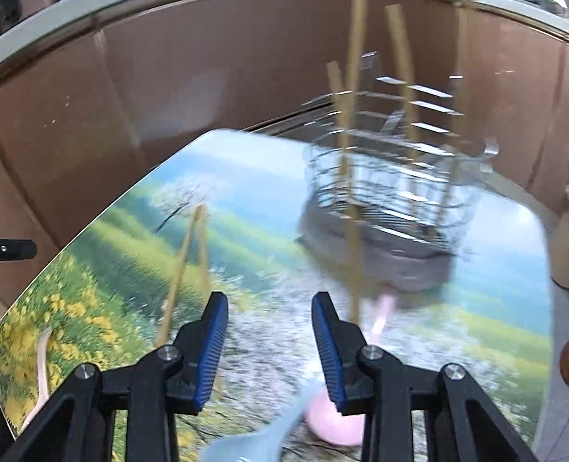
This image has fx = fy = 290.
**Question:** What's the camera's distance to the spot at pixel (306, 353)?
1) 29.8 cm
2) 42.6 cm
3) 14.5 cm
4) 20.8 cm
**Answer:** 4

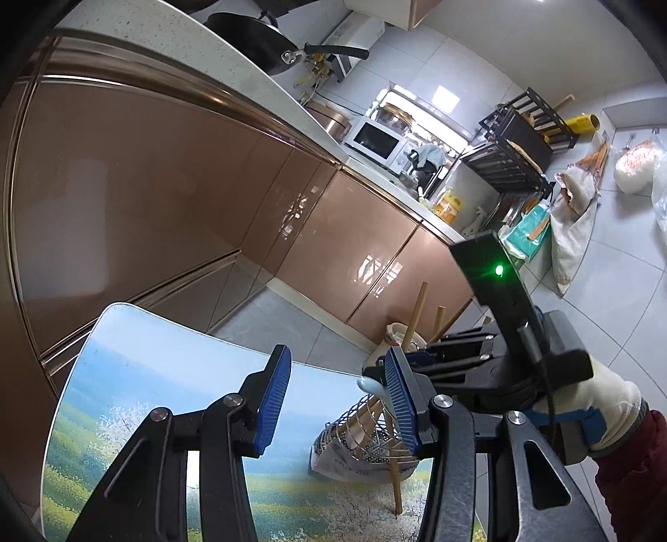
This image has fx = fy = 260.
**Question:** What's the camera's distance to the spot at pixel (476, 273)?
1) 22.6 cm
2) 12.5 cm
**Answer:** 2

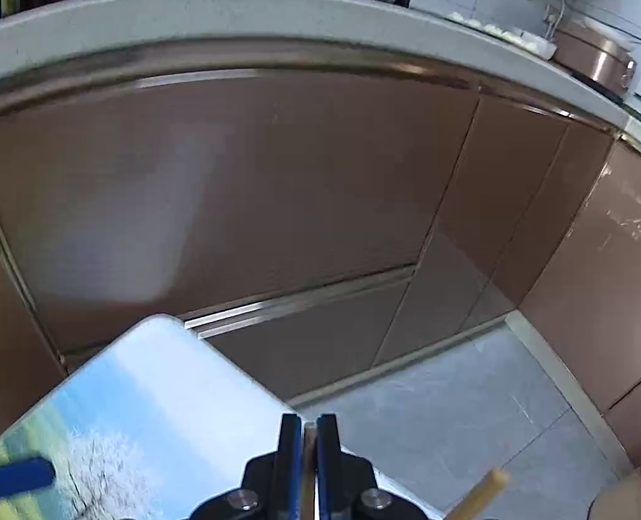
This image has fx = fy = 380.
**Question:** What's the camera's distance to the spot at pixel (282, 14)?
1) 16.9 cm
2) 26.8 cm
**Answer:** 2

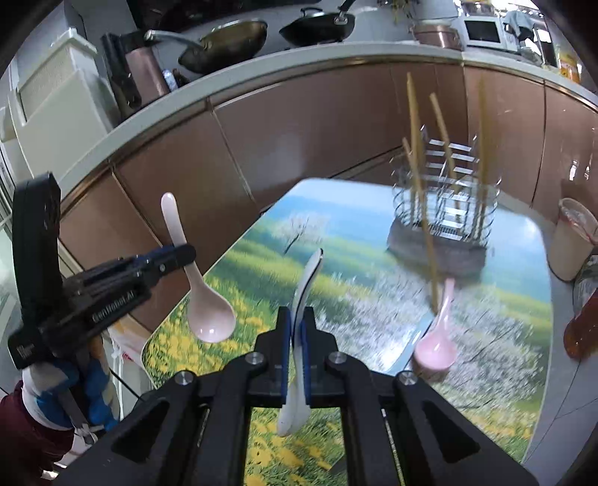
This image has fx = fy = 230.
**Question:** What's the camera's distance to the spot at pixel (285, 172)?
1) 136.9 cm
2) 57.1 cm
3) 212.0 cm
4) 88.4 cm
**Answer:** 2

